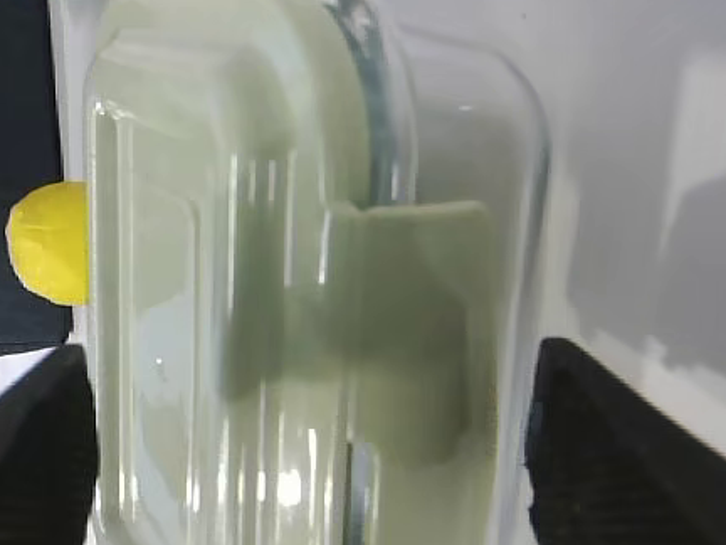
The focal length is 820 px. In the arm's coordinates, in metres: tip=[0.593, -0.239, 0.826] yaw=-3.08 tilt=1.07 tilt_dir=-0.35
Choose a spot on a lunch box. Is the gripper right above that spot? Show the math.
Lunch box: pixel (278, 269)
Spot straight below the gripper: (307, 396)
Error right in the picture ~ 0.001 m
Error up in the picture ~ 0.019 m
Picture right, in the arm's axes = (cos(yaw), sin(yaw)) = (cos(-3.08), sin(-3.08)) = (-0.998, -0.062)
Picture up, in the arm's axes = (-sin(yaw), cos(yaw)) = (0.062, -0.998)
Move = error right * picture right + error up * picture up = 0.001 * (-0.998, -0.062) + 0.019 * (0.062, -0.998) = (0.000, -0.019) m
Target = tip + move = (0.593, -0.239) + (0.000, -0.019) = (0.593, -0.258) m
Length of the move = sqrt(0.000**2 + (-0.019)**2) = 0.019 m
Lined up (within 0.02 m)? 0.019 < 0.02, so yes
